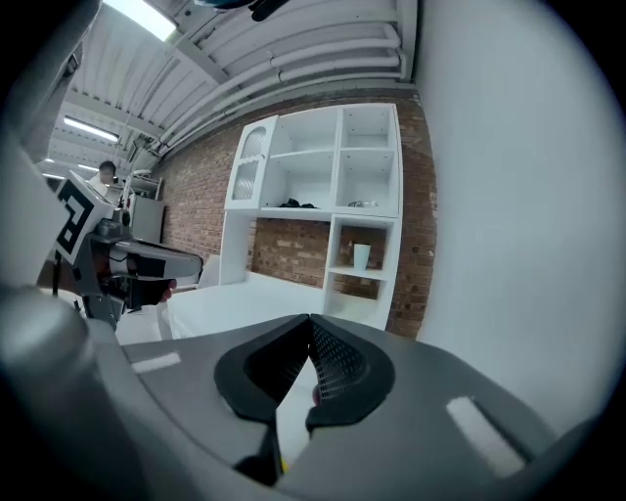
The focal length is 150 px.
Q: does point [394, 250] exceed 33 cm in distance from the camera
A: Yes
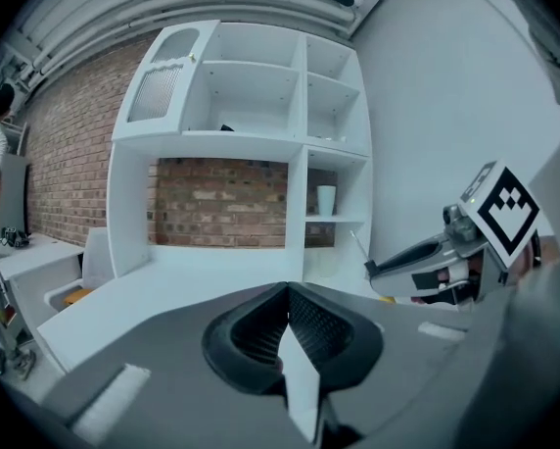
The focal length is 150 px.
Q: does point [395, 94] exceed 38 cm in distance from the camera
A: Yes
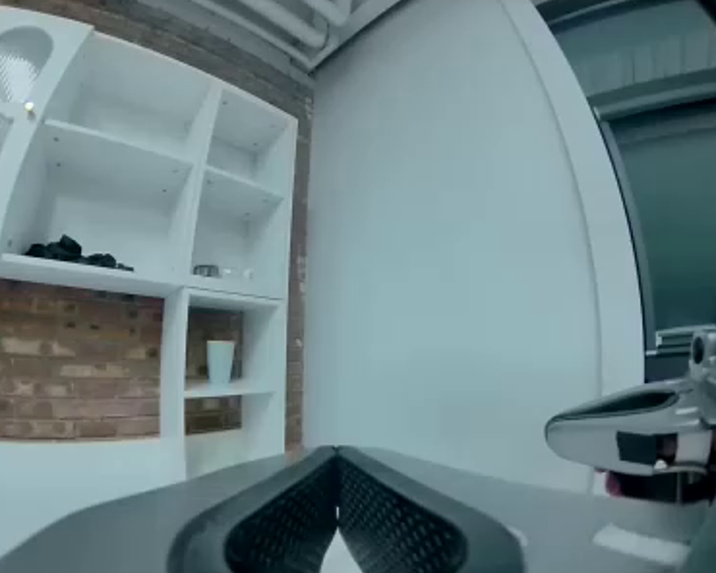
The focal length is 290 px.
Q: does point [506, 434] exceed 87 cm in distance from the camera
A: No
